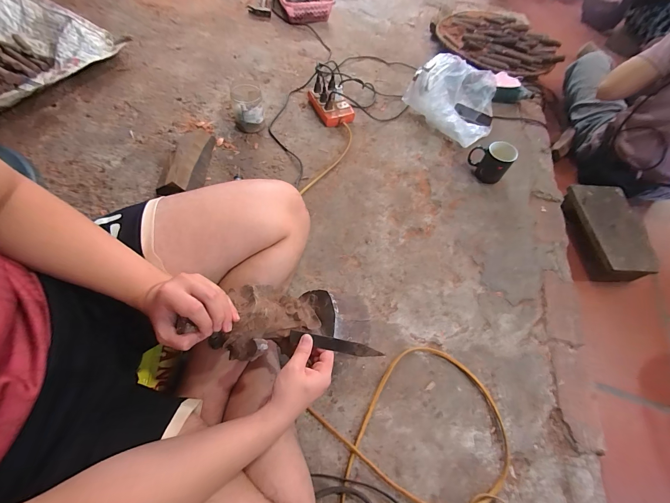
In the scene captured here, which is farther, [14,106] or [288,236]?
[14,106]

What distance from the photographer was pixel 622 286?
0.80m

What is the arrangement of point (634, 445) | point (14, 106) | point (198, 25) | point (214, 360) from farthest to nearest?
point (198, 25) → point (14, 106) → point (634, 445) → point (214, 360)

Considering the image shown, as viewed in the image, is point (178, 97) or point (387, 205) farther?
point (178, 97)

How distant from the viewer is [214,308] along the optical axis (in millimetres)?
353

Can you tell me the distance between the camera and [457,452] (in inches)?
21.45

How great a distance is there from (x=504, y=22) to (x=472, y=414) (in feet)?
4.89

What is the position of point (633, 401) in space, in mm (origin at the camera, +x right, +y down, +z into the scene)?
(693, 349, 671)

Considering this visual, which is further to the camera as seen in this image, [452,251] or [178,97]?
[178,97]

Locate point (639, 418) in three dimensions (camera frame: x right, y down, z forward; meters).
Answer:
(0.685, 0.375, 0.649)

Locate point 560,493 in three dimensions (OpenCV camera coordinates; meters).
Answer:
(0.412, 0.441, 0.527)

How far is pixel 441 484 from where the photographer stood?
20.58 inches

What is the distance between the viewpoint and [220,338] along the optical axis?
1.311 feet

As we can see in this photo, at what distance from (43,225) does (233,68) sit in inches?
35.98

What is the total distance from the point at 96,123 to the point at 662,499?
160.4 cm

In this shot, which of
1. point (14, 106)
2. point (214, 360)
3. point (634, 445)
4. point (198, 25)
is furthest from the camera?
point (198, 25)

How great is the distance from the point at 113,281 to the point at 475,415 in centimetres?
66.8

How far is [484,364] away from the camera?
0.63 meters

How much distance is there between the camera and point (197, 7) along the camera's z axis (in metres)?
1.15

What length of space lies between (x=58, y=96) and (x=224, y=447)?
1.07m

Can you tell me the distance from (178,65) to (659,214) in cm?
168.3

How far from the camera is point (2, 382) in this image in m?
0.28

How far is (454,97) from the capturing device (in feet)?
3.56
